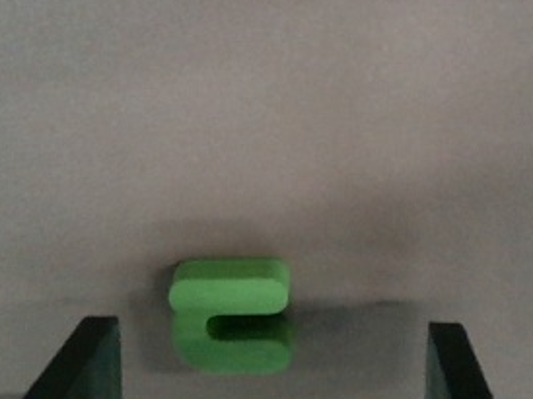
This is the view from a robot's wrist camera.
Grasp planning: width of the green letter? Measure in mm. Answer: The green letter measures 24 mm across.
